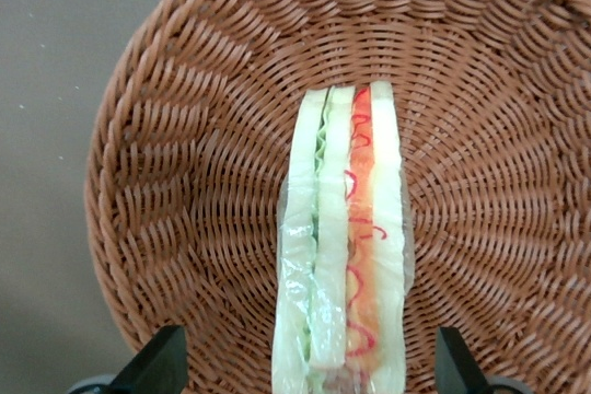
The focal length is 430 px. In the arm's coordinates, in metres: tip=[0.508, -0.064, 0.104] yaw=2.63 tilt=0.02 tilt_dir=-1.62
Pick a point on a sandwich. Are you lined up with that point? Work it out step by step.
Sandwich: at (343, 256)
Where the gripper would land: (314, 333)
Gap right in the picture ≈ 0.012 m
Gap up in the picture ≈ 0.031 m
Picture right, in the arm's axes = (cos(yaw), sin(yaw)) = (cos(2.63), sin(2.63)) = (-0.872, 0.490)
Picture up, in the arm's axes = (-sin(yaw), cos(yaw)) = (-0.490, -0.872)
Move = gap right * picture right + gap up * picture up = 0.012 * (-0.872, 0.490) + 0.031 * (-0.490, -0.872) = (-0.026, -0.021) m
New position = tip + move = (0.508, -0.064) + (-0.026, -0.021) = (0.482, -0.085) m
Distance to move = sqrt((-0.026)^2 + (-0.021)^2) = 0.033 m
Lined up (within 0.02 m)? 0.033 >= 0.02, so no
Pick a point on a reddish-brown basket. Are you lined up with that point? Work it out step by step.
Reddish-brown basket: at (539, 148)
Where the gripper would land: (314, 333)
Gap right in the picture ≈ 0.123 m
Gap up in the picture ≈ 0.067 m
Picture right, in the arm's axes = (cos(yaw), sin(yaw)) = (cos(2.63), sin(2.63)) = (-0.872, 0.490)
Picture up, in the arm's axes = (-sin(yaw), cos(yaw)) = (-0.490, -0.872)
Move = gap right * picture right + gap up * picture up = 0.123 * (-0.872, 0.490) + 0.067 * (-0.490, -0.872) = (-0.140, 0.002) m
New position = tip + move = (0.508, -0.064) + (-0.140, 0.002) = (0.368, -0.062) m
Distance to move = sqrt((-0.140)^2 + 0.002^2) = 0.140 m
Lined up (within 0.02 m)? 0.140 >= 0.02, so no
